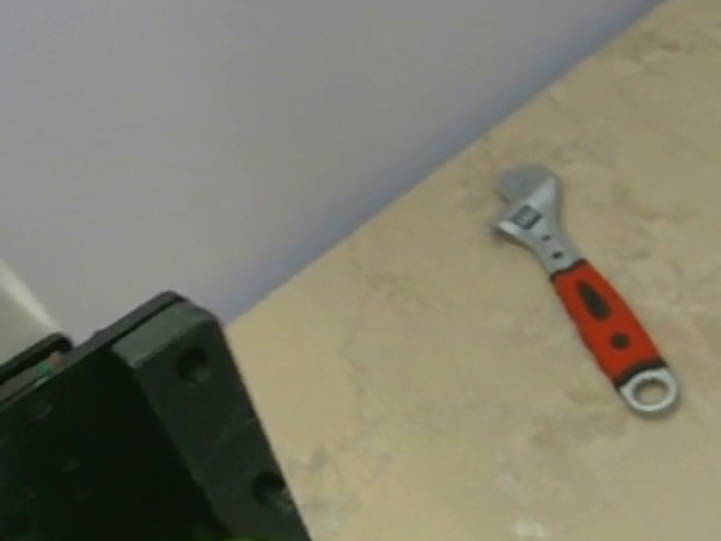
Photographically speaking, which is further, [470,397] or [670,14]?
[670,14]

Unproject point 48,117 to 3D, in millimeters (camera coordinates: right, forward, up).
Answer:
(-227, 669, 111)

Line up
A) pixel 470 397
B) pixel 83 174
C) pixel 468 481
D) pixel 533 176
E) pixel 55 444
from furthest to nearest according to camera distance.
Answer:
pixel 533 176 > pixel 83 174 > pixel 470 397 > pixel 468 481 > pixel 55 444

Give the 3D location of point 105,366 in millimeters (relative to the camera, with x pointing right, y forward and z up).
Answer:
(-54, 192, -20)

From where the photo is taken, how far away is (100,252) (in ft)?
2.433

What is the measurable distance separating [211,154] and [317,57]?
0.368 ft

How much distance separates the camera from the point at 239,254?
0.803 m

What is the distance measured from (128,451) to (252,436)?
2.8cm

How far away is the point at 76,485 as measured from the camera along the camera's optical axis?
19.3 cm

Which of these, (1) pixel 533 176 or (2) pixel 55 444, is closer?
(2) pixel 55 444

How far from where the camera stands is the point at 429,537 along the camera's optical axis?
59.6cm

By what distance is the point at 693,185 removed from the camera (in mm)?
702

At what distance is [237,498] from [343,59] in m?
0.602

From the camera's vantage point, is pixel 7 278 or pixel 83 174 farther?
pixel 83 174

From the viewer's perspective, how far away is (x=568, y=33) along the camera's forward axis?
2.779 ft

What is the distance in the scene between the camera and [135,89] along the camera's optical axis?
2.265ft

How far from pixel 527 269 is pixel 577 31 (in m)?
0.256

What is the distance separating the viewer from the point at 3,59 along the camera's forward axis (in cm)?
63.4

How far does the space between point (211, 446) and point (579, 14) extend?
28.75 inches

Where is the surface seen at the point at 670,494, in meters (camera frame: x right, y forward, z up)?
(0.176, 0.554, -0.129)

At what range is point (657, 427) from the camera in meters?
0.586

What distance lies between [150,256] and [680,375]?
0.411m

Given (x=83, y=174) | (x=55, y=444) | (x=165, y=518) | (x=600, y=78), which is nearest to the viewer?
(x=55, y=444)
